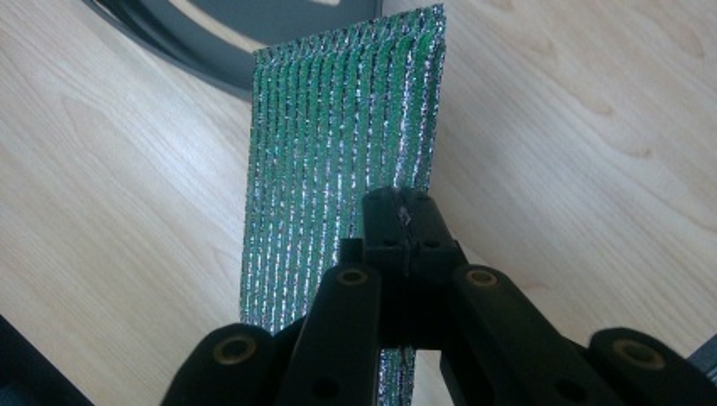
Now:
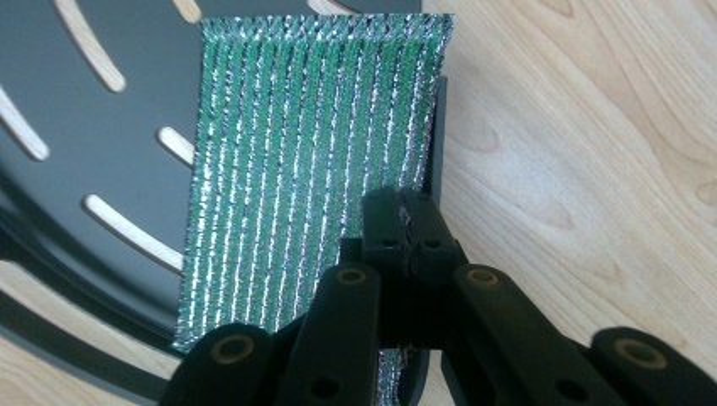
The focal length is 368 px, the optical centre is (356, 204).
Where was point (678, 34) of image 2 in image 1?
out of view
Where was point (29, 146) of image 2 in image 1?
out of view
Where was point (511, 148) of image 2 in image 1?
out of view
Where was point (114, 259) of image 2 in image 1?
[171, 24]
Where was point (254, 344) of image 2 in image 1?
on the gripper
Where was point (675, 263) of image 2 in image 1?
[599, 41]
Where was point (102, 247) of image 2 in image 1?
[164, 15]
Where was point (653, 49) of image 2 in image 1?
out of view
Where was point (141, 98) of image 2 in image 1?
out of view
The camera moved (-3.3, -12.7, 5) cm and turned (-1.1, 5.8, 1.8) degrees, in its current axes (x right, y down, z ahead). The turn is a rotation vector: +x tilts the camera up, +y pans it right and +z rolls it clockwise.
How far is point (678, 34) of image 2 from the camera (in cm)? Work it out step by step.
Same point in image 1: out of view, so can't triangulate
Depth by eye ~ 15.5 cm
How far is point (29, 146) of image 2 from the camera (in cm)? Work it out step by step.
Same point in image 1: out of view, so can't triangulate
Depth by eye ~ 14.2 cm
